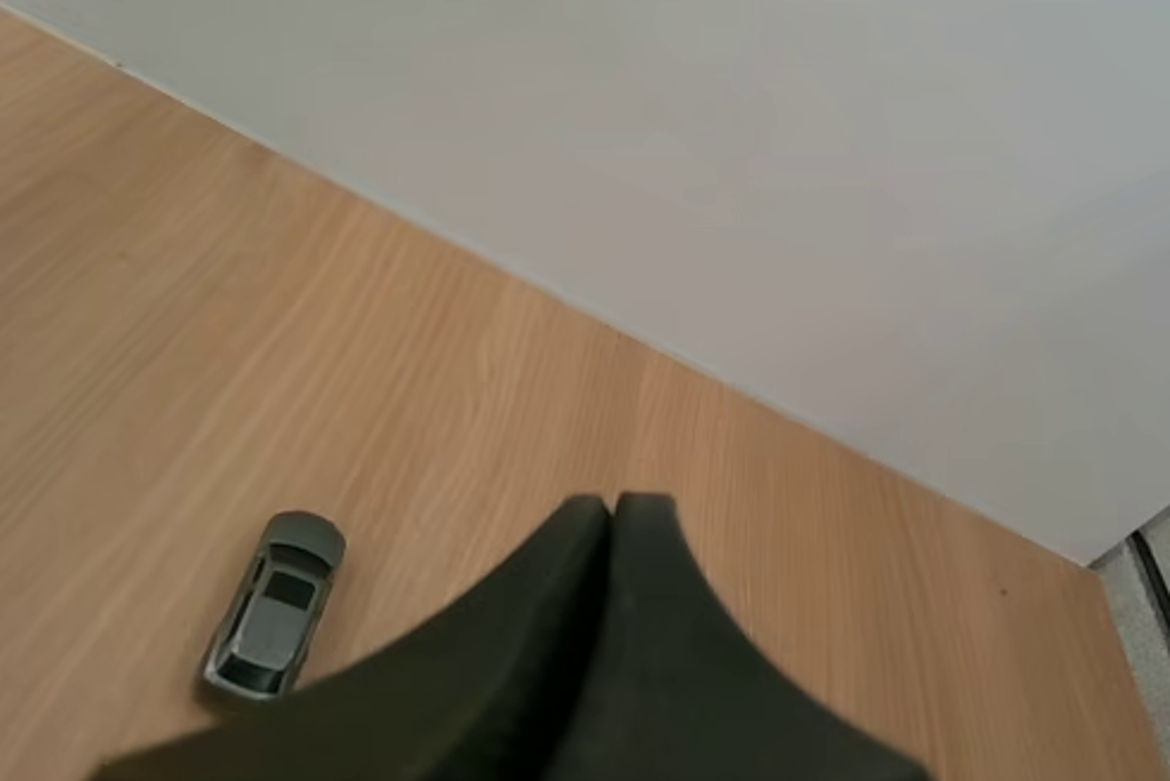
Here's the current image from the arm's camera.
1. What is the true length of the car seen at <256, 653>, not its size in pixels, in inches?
2.5 inches
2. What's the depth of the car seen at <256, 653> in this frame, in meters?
0.261 meters
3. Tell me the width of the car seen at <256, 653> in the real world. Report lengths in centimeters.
2.4 centimeters
